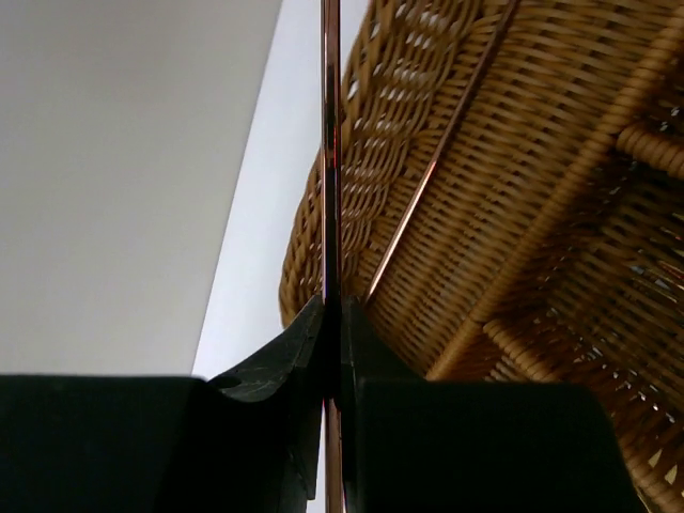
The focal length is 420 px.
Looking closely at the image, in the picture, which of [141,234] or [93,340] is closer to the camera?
[141,234]

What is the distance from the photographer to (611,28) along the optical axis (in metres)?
0.177

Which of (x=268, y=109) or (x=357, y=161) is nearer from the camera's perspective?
(x=357, y=161)

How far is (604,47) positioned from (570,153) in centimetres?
4.5

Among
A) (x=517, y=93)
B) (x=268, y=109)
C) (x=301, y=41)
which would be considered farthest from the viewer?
(x=268, y=109)

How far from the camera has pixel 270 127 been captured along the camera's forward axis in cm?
38.7

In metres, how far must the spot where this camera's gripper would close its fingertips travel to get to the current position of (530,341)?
0.081

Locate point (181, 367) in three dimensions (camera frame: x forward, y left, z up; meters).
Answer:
(0.557, 0.227, -0.152)

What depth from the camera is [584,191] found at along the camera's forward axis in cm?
14.5

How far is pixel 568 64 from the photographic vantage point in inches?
7.48

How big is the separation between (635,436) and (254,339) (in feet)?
1.153

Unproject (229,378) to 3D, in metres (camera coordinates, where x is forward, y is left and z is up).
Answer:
(0.077, 0.023, -0.023)

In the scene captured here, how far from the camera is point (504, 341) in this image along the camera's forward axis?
0.165 metres

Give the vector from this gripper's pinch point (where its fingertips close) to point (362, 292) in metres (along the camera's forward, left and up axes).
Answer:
(0.146, -0.014, -0.008)

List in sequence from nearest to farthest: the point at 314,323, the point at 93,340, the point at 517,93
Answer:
the point at 314,323 → the point at 517,93 → the point at 93,340

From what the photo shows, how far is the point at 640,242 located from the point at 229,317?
403 mm

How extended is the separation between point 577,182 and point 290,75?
0.286 m

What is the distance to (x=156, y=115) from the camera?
35.6cm

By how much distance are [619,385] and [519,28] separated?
170 mm

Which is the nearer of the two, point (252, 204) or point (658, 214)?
point (658, 214)

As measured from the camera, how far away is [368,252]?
0.941 feet

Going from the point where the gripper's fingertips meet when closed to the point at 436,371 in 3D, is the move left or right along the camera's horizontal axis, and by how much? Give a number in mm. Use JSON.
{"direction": "right", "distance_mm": 44}

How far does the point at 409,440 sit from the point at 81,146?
1.274 ft

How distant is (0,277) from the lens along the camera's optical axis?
0.352 metres

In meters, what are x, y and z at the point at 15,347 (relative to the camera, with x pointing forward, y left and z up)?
(0.396, 0.321, -0.090)

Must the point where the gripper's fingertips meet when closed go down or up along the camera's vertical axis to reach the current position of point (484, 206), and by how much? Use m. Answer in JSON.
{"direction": "up", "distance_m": 0.044}

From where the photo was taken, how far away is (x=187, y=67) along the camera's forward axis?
34.9 cm
